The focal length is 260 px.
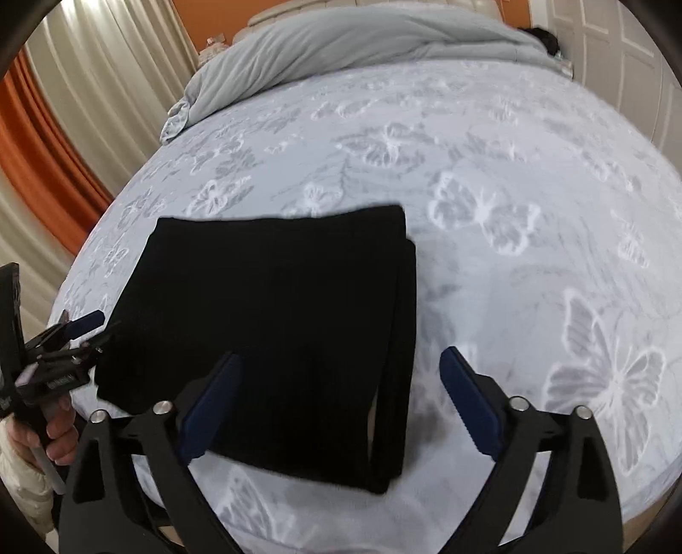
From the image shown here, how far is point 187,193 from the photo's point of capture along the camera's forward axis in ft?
1.359

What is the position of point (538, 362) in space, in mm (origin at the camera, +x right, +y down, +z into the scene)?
(137, 59, 135)

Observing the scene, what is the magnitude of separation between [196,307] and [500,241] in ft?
0.861

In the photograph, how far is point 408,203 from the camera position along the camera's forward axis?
0.806 feet

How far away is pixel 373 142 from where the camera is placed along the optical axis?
33.3 centimetres

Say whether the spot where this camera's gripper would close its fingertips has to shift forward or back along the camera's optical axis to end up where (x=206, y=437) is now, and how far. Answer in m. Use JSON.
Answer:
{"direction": "back", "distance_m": 0.060}

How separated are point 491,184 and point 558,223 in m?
0.085

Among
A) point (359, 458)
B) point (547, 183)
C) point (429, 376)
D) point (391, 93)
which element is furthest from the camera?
point (391, 93)

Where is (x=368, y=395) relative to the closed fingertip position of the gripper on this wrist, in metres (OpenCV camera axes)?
(0.015, 0.028, 0.003)

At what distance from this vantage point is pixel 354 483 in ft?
0.377

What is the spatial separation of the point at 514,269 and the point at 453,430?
0.132 m

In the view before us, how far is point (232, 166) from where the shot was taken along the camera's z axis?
41.6 centimetres

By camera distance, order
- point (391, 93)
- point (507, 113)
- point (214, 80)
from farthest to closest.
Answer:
point (214, 80) → point (391, 93) → point (507, 113)

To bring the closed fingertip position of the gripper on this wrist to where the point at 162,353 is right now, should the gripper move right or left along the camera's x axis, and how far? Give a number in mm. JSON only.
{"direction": "left", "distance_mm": 146}

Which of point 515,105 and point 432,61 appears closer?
point 515,105

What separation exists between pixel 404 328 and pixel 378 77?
2.331ft

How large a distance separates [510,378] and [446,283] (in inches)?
3.43

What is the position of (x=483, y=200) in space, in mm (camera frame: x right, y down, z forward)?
(144, -77, 226)

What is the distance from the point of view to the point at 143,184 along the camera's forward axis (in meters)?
0.595

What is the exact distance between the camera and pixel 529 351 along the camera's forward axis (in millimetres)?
141

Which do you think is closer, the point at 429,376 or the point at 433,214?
the point at 429,376

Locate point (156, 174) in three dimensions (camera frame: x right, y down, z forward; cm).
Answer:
(-53.4, -29.8, 58.7)

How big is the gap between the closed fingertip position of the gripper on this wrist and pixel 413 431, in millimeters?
75

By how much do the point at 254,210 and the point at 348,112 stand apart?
0.288 meters

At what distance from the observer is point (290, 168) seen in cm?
34.2

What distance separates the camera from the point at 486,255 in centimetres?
19.3

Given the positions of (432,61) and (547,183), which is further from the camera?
(432,61)
